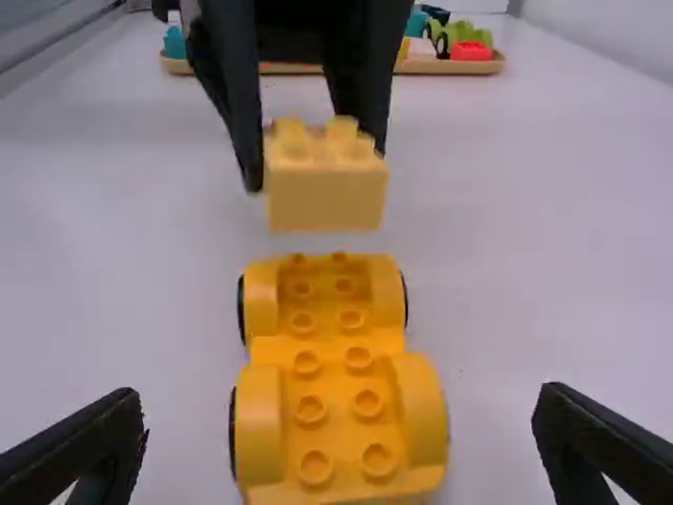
How wide does the hand have to open to take the small pale yellow block at [326, 178]? Something like 0.032m.
What's the camera's distance to the small pale yellow block at [326, 178]? Somewhere near 0.107m.
